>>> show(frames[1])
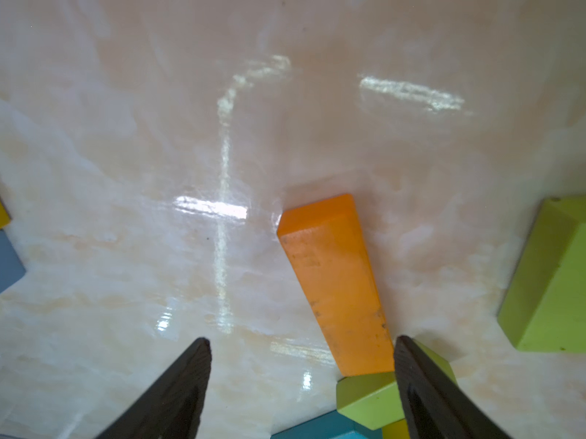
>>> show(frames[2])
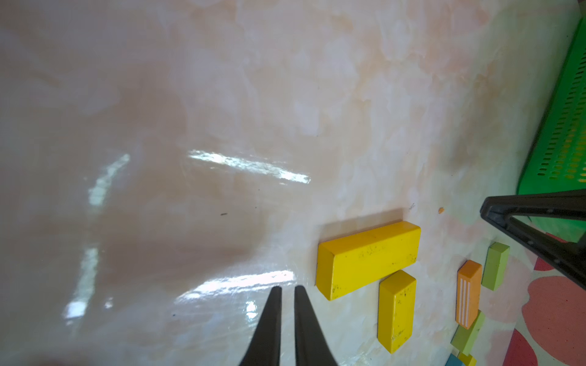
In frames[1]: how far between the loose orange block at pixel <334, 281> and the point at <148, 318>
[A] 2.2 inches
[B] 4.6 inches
[B] 4.6 inches
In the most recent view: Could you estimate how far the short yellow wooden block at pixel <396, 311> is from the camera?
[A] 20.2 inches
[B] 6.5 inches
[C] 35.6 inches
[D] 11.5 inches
[B] 6.5 inches
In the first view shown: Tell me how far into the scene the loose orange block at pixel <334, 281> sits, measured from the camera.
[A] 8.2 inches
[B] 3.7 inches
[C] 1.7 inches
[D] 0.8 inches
[B] 3.7 inches
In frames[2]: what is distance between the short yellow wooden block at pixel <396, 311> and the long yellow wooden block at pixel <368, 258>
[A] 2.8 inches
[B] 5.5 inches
[A] 2.8 inches
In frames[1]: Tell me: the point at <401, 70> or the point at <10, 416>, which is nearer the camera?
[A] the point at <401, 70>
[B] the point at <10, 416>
[A] the point at <401, 70>
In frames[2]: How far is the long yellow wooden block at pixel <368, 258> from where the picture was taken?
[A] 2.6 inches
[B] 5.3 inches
[B] 5.3 inches
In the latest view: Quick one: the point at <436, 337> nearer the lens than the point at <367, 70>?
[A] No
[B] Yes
[A] No
